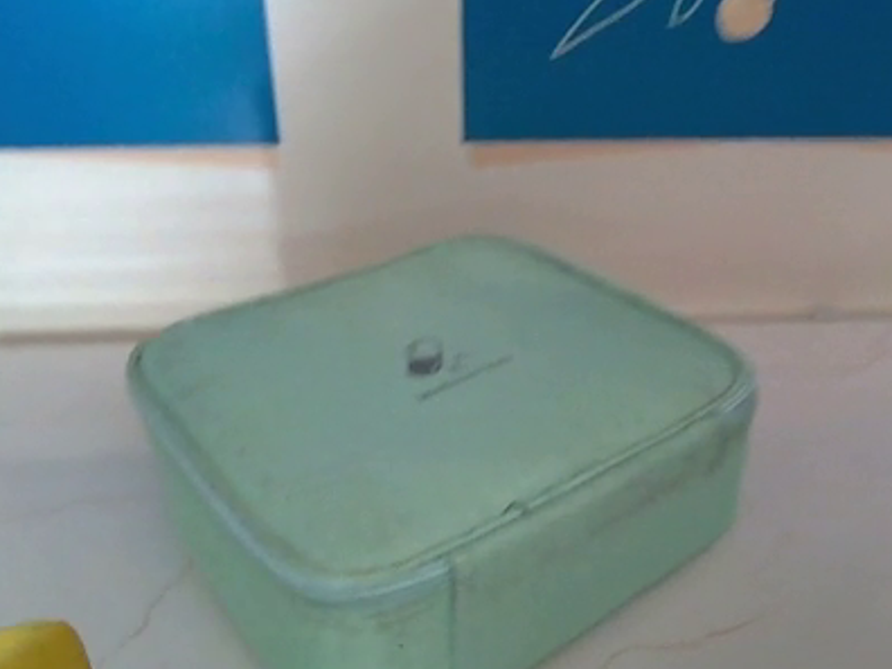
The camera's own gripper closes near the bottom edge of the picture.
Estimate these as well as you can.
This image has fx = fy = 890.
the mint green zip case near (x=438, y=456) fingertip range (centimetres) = 28
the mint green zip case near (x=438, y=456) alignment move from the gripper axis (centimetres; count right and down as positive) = -4, 13
